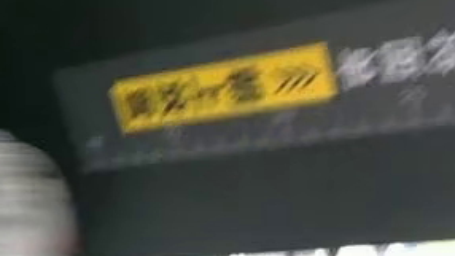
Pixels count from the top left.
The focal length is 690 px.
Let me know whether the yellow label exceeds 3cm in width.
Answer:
no
